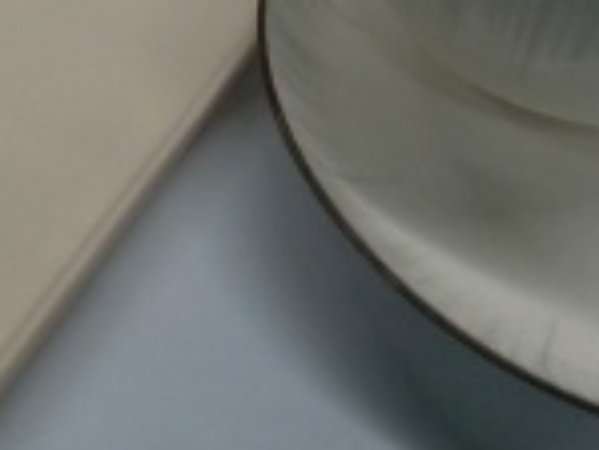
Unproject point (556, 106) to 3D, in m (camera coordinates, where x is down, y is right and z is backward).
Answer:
(-0.023, 0.049, -0.174)

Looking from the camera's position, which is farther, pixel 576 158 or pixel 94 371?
pixel 576 158

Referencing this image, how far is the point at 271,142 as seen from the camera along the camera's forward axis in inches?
8.24

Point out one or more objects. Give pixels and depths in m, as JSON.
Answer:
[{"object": "plate", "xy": [464, 235], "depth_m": 0.193}]

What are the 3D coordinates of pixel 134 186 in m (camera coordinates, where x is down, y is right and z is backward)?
(-0.009, -0.037, -0.193)

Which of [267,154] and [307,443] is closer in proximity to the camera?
[307,443]

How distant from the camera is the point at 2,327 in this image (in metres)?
0.177

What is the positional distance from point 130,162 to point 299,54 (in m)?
0.046

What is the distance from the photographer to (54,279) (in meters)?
0.184

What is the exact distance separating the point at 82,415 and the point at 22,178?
2.26 inches

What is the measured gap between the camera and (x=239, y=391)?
0.179 metres

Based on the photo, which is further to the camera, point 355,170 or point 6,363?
point 355,170

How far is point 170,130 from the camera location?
20.6 centimetres

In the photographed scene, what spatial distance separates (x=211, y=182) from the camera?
20.3cm

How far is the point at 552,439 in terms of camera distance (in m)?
0.180

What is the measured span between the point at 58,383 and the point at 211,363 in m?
0.031

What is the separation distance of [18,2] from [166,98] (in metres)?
0.054

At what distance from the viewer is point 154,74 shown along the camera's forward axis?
215mm
